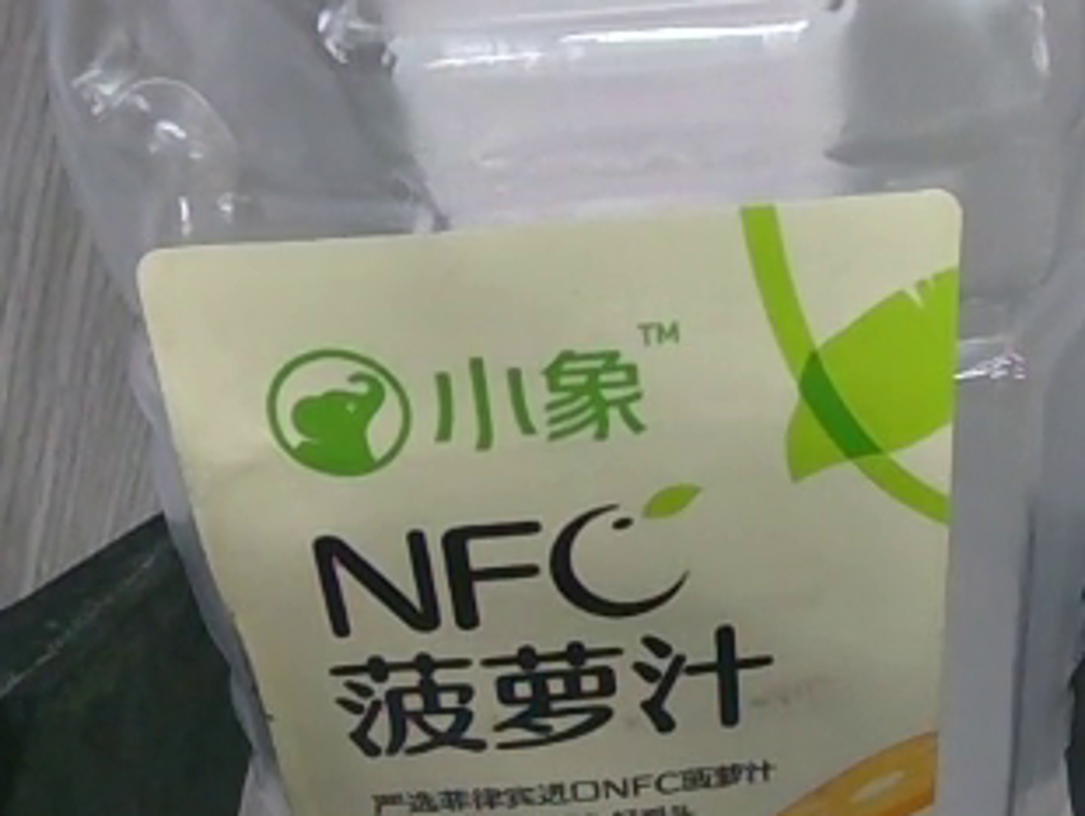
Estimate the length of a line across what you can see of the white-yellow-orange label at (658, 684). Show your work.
Actual size ≈ 4.9 cm
Edge pixels: (257, 684), (939, 684)
Size in pixels = 939 − 257 = 682 px
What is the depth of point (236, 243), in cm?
9.2
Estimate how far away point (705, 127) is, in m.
0.09
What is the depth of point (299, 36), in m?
0.09
